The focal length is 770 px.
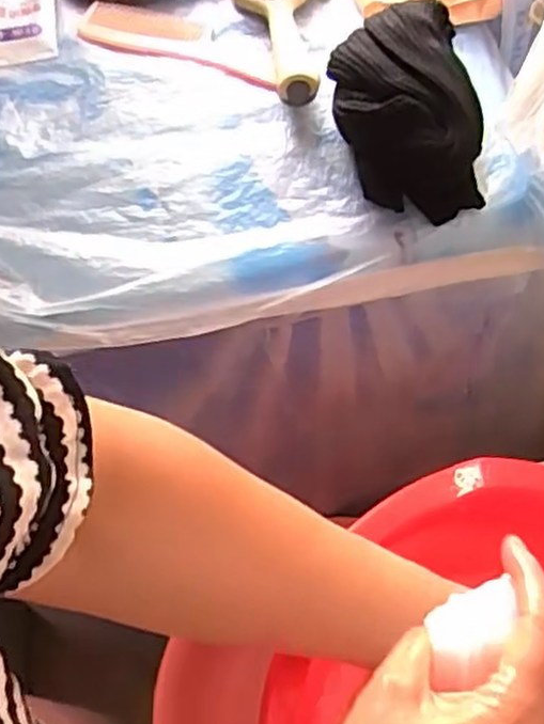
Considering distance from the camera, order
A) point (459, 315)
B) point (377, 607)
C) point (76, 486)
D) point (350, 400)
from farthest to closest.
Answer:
1. point (350, 400)
2. point (459, 315)
3. point (377, 607)
4. point (76, 486)

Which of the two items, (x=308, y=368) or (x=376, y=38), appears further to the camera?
(x=308, y=368)

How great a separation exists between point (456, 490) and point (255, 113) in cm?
32.6

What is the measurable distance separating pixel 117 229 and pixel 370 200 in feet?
0.602

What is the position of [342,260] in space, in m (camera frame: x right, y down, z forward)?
(0.052, -0.073, 0.554)

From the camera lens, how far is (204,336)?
1.844ft

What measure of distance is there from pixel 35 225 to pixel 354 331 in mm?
245

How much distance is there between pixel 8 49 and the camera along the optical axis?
26.36 inches

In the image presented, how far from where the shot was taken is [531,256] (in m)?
0.575

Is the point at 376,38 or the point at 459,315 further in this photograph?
the point at 459,315

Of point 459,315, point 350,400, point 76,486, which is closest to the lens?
point 76,486

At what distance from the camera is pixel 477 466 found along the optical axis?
0.495m

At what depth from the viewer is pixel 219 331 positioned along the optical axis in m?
0.561

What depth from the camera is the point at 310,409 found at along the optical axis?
676 mm

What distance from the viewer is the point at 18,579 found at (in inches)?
11.32

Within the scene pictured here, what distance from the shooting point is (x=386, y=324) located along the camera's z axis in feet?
1.968

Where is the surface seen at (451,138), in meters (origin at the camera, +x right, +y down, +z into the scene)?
(0.119, -0.148, 0.502)

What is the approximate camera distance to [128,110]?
2.016ft

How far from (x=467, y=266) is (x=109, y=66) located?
1.068 ft

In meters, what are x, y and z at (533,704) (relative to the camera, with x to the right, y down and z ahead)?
(0.095, 0.125, 0.267)

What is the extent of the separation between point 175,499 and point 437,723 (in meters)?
0.131

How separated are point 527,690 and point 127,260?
0.394m

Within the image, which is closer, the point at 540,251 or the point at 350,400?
the point at 540,251
